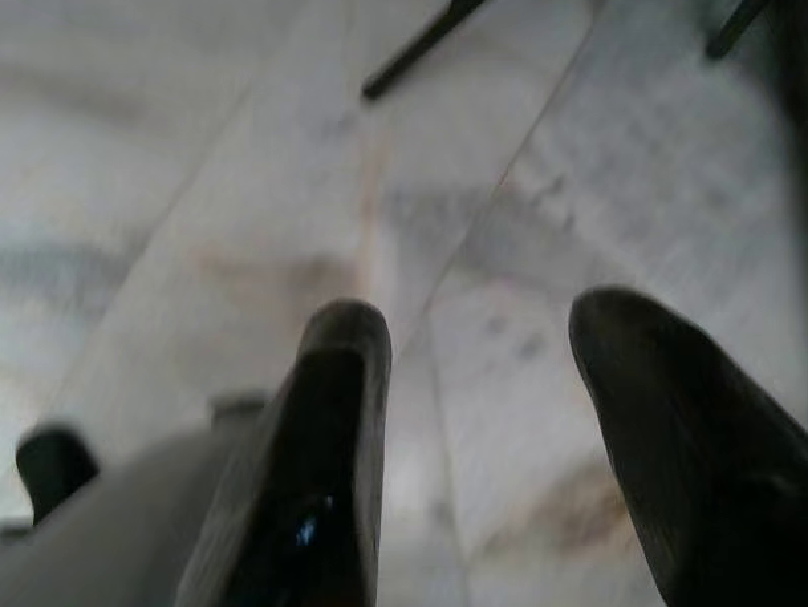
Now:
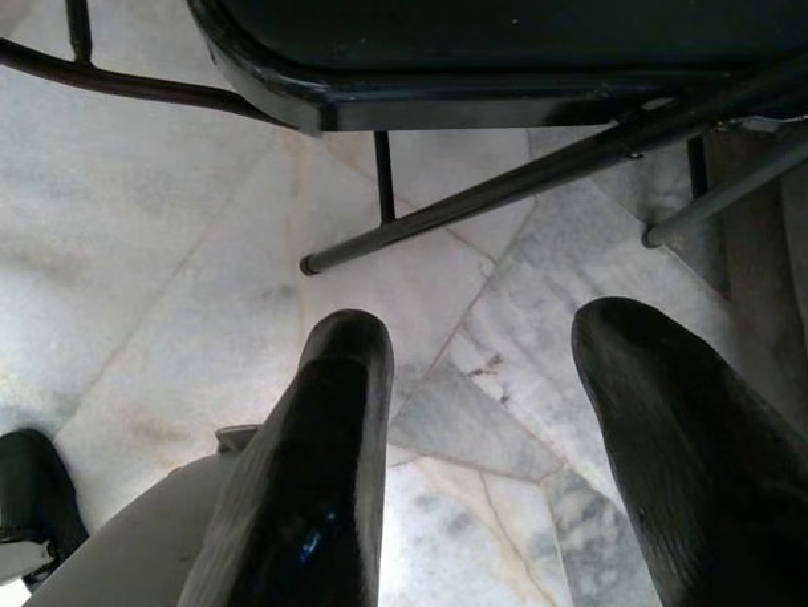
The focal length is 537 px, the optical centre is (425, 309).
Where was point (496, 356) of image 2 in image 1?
[560, 178]
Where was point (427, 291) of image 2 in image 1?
[487, 115]
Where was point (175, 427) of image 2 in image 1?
[244, 259]
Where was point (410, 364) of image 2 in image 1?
[473, 190]
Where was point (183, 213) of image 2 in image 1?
[239, 47]
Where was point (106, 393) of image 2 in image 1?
[175, 229]
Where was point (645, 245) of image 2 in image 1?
[709, 56]
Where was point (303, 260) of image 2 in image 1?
[363, 84]
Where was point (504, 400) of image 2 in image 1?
[570, 220]
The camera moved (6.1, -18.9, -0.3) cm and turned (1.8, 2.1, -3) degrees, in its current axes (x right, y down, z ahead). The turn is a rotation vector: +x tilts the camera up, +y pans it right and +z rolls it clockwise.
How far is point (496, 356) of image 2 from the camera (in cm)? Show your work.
Same point in image 1: (560, 178)
Lens distortion: small
Corrected for the turn = (560, 178) rotated by (-1.8, -2.1, 3) degrees = (545, 203)
Disparity in y = 203 - 356 = -153 px
Pixels from centre = 203 - 309 = -106 px
Depth = (focal length * move down - pixels from centre * move ahead) / disparity = (537 * (-18.9) - (-106) * (-0.3)) / (-153) = (-10149.3 - 31.8) / (-153) = -10181.1 / (-153) = 66.5 cm
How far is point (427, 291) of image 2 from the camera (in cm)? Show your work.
Same point in image 1: (487, 115)
Lens distortion: small
Corrected for the turn = (487, 115) rotated by (-1.8, -2.1, 3) degrees = (476, 137)
Disparity in y = 137 - 291 = -154 px
Pixels from centre = 137 - 309 = -172 px
Depth = (focal length * move down - pixels from centre * move ahead) / disparity = (537 * (-18.9) - (-172) * (-0.3)) / (-154) = (-10149.3 - 51.6) / (-154) = -10200.9 / (-154) = 66.2 cm
